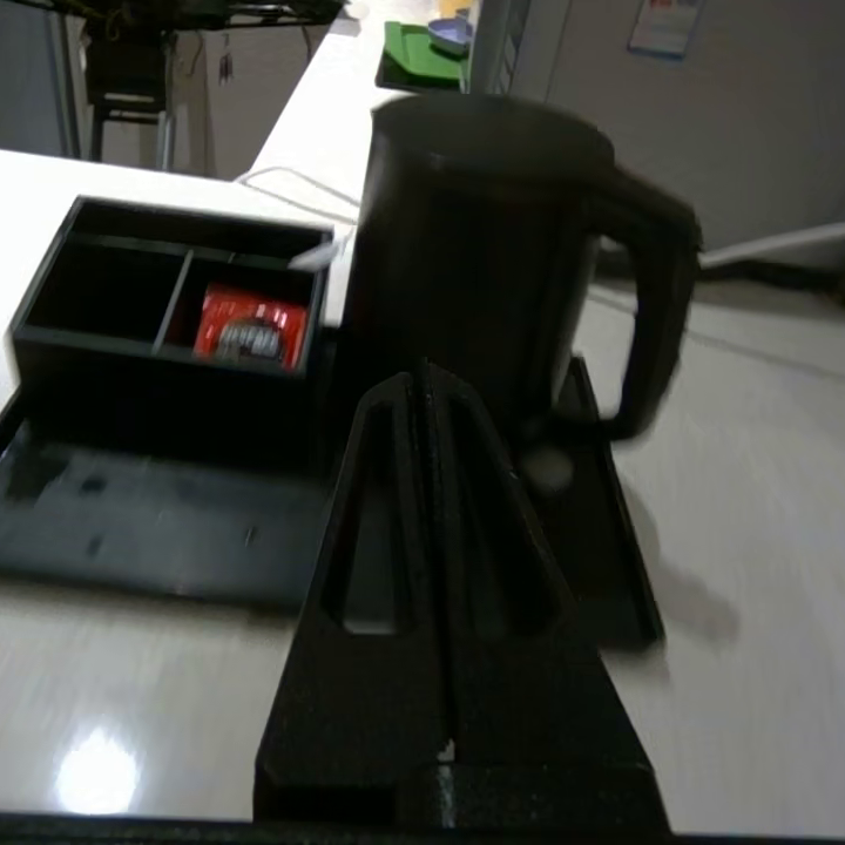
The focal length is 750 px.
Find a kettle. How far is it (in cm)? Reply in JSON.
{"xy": [497, 186], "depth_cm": 31.1}
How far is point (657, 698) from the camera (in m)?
0.338
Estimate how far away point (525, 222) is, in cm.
31.8
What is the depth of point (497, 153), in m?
0.324
